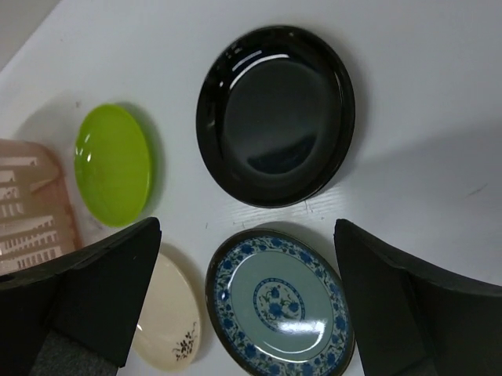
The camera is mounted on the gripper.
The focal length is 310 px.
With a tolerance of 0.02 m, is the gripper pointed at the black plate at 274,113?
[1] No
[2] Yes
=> [1] No
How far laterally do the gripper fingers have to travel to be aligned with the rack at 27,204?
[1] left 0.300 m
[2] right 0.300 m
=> [1] left 0.300 m
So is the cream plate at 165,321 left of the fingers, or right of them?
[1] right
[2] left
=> [2] left
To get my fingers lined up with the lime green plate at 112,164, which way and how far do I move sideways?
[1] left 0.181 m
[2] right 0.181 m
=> [1] left 0.181 m
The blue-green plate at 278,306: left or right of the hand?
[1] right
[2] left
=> [1] right
